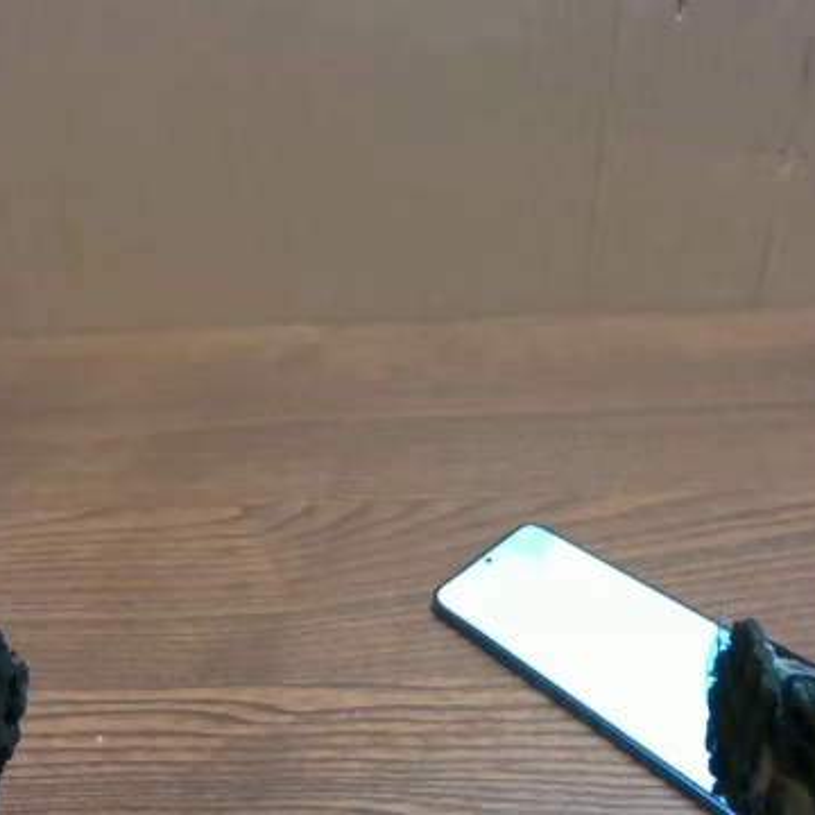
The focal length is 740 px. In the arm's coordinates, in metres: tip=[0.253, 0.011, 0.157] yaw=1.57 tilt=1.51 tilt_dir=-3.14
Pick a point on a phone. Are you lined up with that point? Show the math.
Phone: pixel (592, 632)
Where the gripper would land if lowered vertically: below the image
Error right in the image ≈ 0.089 m
Error up in the image ≈ 0.159 m
Image right, in the arm's axes = (cos(yaw), sin(yaw)) = (cos(1.57), sin(1.57)) = (0.001, 1.000)
Image up, in the arm's axes = (-sin(yaw), cos(yaw)) = (-1.000, 0.001)
Move = error right × image right + error up × image up = 0.089 × (0.001, 1.000) + 0.159 × (-1.000, 0.001) = (-0.159, 0.089) m
Target = tip + move = (0.253, 0.011) + (-0.159, 0.089) = (0.094, 0.100) m
Distance to move = √((-0.159)² + 0.089²) = 0.182 m
Lined up (within 0.02 m)? 0.182 ≥ 0.02, so no
